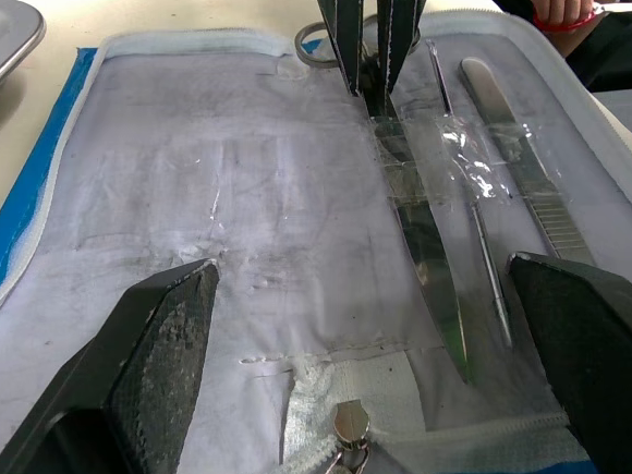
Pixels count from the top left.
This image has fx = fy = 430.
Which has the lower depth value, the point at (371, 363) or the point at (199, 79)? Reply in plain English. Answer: Of the point at (371, 363) and the point at (199, 79), nearest the camera position is the point at (371, 363).
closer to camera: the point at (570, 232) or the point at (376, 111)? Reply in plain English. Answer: Looking at the point at (570, 232) and the point at (376, 111), the camera sits closer to the point at (570, 232).
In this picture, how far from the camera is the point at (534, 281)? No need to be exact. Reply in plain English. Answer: The point at (534, 281) sits 3 inches from the camera.
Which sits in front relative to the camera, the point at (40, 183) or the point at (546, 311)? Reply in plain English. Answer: Of the point at (40, 183) and the point at (546, 311), nearest the camera position is the point at (546, 311).
